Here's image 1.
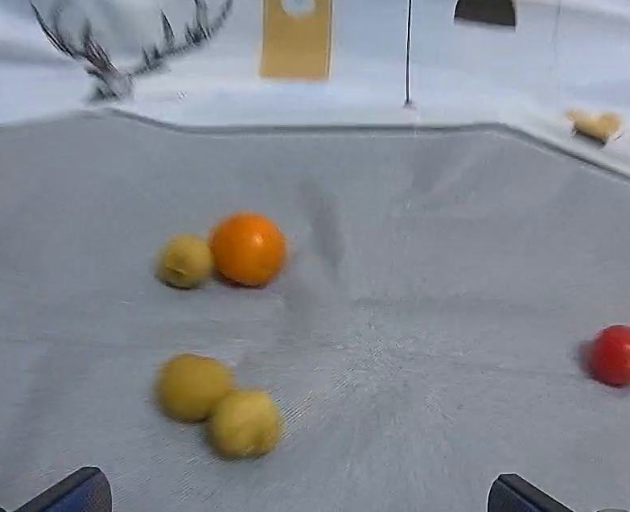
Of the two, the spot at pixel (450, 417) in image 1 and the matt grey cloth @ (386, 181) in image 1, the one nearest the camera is the spot at pixel (450, 417) in image 1.
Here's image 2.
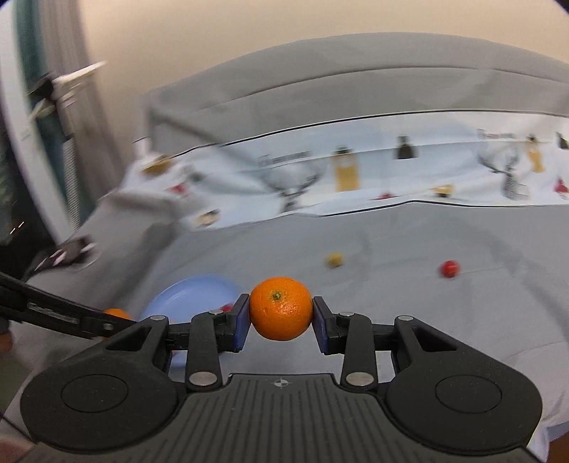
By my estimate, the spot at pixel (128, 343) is 7.2 cm from the camera.
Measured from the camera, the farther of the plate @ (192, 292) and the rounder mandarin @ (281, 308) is the plate.
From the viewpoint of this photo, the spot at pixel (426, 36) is 46.7 cm away.
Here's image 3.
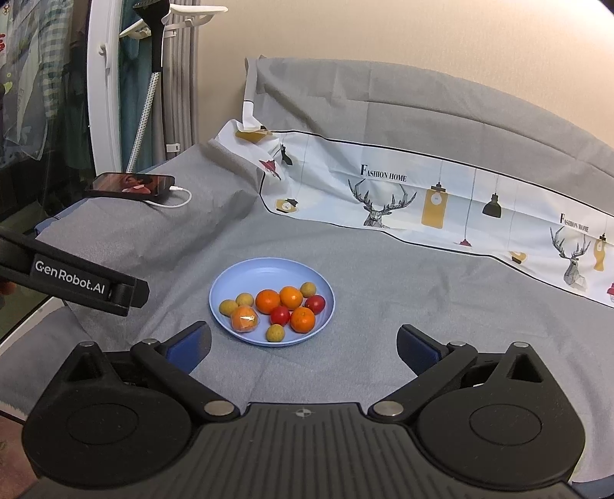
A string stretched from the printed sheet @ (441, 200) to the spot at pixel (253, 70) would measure 62.3 cm.
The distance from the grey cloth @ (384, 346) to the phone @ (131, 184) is 47.3 cm.
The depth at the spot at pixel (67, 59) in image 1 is 50.1 cm.
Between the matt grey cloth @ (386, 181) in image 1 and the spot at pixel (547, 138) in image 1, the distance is 13.0 cm.
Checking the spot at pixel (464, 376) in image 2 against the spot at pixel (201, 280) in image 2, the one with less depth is the spot at pixel (464, 376) in image 2.
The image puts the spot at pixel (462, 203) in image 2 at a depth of 50.7 cm.
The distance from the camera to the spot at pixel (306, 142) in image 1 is 39.8 cm.
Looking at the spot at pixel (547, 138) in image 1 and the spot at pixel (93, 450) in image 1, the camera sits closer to the spot at pixel (93, 450) in image 1.
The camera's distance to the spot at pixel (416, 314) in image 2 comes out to 34.7 cm.
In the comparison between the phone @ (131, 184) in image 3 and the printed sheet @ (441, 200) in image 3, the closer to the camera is the phone.
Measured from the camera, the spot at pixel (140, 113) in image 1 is 41.1 cm away.
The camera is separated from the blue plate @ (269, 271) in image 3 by 50.2 cm.
